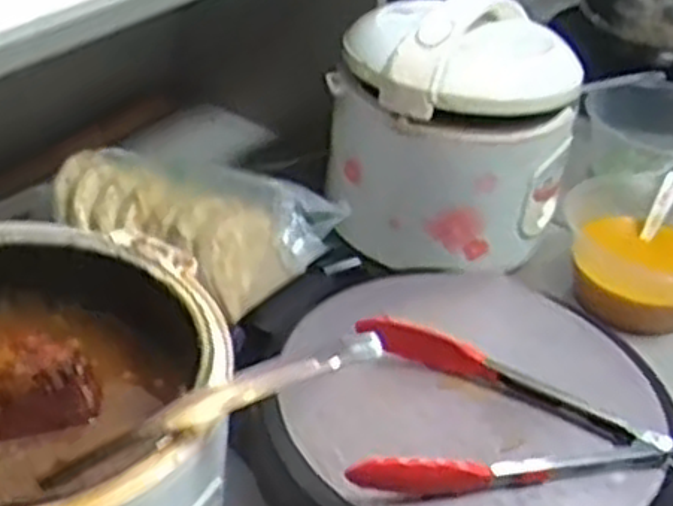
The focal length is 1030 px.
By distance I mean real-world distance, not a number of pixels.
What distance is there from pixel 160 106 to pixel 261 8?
159 millimetres

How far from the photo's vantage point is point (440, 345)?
2.444ft

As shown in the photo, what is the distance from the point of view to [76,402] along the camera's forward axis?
24.40 inches

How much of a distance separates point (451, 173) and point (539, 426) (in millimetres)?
268

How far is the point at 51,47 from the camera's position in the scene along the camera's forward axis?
64.4 centimetres

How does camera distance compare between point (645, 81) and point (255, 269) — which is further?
point (645, 81)

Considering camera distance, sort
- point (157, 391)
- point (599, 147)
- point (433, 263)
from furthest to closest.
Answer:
point (599, 147), point (433, 263), point (157, 391)

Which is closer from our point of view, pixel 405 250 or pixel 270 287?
pixel 270 287

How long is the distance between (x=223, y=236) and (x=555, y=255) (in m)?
0.322

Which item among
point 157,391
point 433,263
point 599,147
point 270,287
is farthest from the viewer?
point 599,147

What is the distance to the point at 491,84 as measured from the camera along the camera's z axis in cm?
102.7

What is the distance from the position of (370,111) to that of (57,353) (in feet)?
1.242

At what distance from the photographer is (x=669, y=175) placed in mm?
1021

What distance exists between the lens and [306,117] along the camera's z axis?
3.924 ft

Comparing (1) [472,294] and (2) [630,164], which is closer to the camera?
(1) [472,294]

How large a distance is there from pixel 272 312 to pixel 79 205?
0.658ft

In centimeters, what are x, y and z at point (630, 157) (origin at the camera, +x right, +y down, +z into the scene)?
(32.4, -10.5, 112.8)

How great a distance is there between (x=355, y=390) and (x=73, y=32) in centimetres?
30.8

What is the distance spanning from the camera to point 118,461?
0.537 meters

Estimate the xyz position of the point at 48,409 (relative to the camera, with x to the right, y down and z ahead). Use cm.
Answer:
(-17.1, 9.3, 61.4)

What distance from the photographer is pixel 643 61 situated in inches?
50.31

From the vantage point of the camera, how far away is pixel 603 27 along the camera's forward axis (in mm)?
1247

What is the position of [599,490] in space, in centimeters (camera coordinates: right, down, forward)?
(17.5, 15.8, 68.5)
